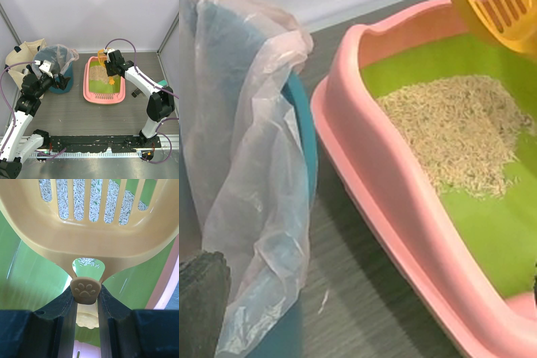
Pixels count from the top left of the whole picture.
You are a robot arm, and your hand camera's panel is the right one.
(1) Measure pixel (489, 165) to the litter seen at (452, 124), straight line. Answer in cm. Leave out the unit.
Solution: 6.2
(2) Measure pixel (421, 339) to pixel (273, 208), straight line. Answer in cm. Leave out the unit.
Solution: 28.9
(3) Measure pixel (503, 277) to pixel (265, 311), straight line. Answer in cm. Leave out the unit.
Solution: 35.7
